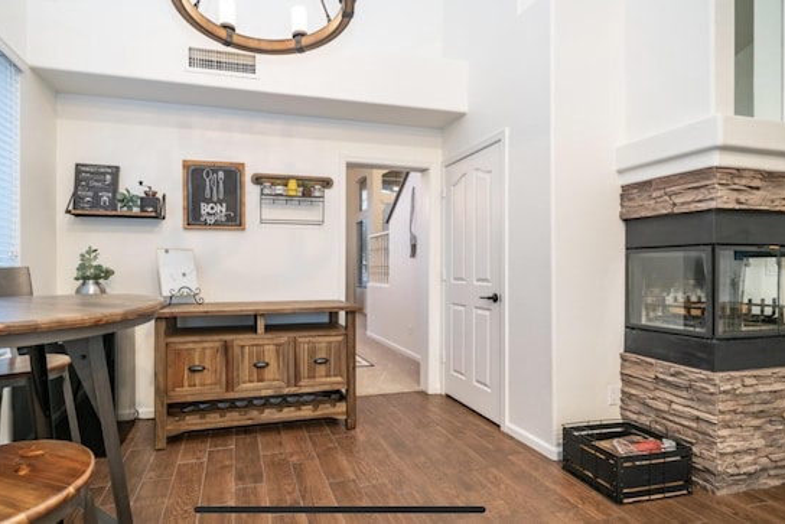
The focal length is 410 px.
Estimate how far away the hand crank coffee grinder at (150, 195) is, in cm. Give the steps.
Edges: (141, 181), (143, 212)
Physical span ≈ 23.8 cm
Span in pixels = √((143 - 141)² + (212 - 181)²) = 31 px
Distance from the camera = focal length · physical span / span in pixels = 410 · 23.8 / 31 = 314.8 cm
